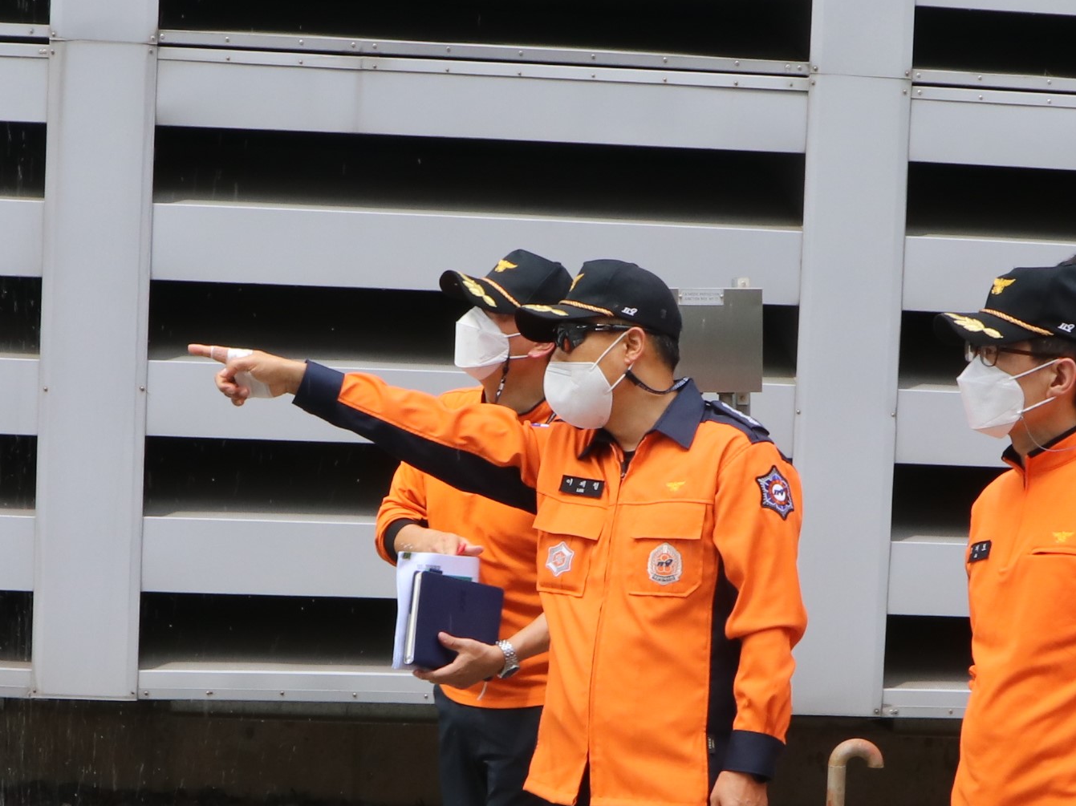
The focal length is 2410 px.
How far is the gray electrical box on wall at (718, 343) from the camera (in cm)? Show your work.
Opposite edges: (734, 285), (734, 401)
Actual size ~ 36.9 cm
Size in the image = 401 - 285 = 116 px
Depth = focal length * actual size / size in the image = 2410 * 36.9 / 116 = 766.6 cm
